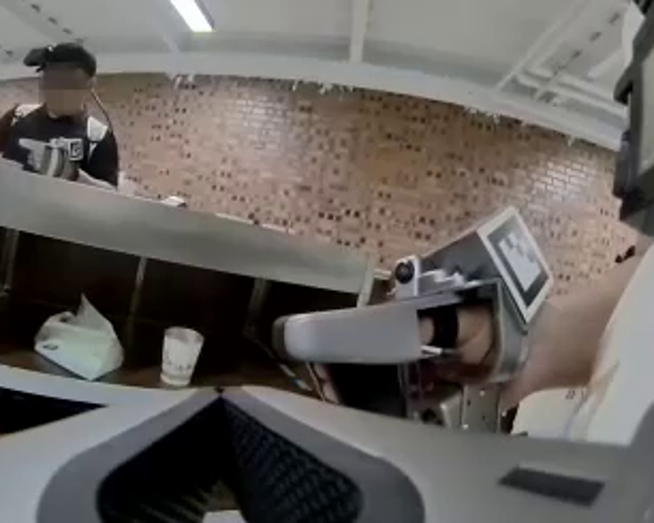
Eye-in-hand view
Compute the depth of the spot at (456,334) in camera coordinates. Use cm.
20.6 cm.
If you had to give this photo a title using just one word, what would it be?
Workspace
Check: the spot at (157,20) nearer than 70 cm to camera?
No.
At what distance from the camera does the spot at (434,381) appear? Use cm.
21.1 cm.
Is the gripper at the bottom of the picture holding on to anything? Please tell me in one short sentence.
No, it doesn't appear to be holding anything.
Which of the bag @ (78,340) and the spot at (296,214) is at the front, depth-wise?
The bag @ (78,340).
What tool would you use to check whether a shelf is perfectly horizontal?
A spirit level
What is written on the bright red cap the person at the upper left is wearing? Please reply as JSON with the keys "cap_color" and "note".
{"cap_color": "black", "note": "The cap is black rather than bright red, and no writing on it can be made out."}
